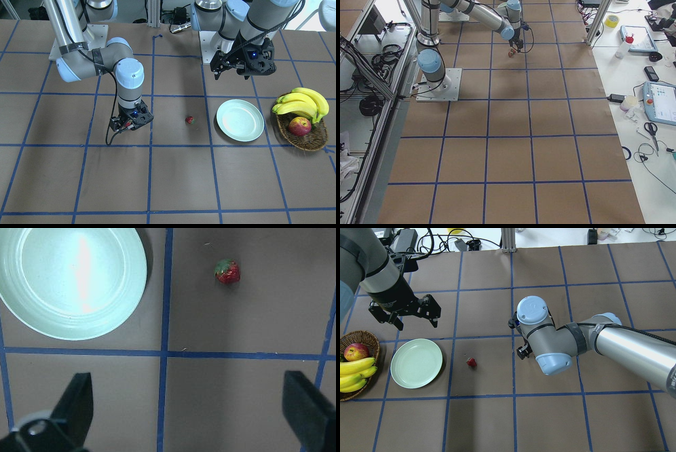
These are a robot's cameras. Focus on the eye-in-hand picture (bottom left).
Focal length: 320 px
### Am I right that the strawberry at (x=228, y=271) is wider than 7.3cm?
no

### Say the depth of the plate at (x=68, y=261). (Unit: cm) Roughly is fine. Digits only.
42

